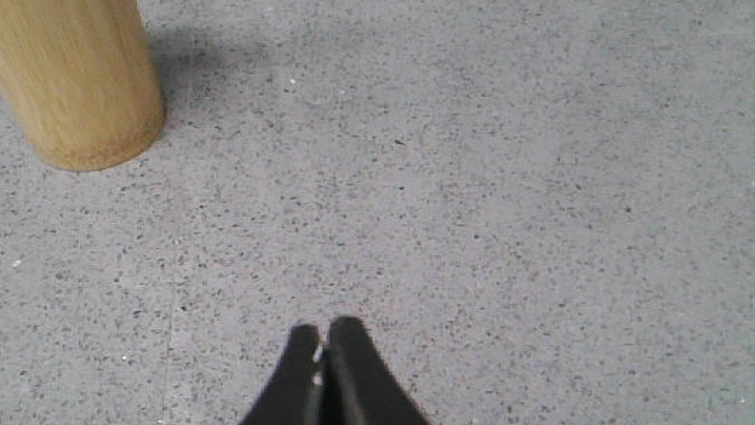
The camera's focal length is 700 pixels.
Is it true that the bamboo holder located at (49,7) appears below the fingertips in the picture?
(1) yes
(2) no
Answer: (2)
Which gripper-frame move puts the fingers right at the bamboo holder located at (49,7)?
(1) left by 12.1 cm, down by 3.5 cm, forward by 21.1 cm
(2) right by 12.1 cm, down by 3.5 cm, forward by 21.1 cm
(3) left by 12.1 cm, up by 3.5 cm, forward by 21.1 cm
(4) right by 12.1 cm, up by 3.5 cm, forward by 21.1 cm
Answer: (3)
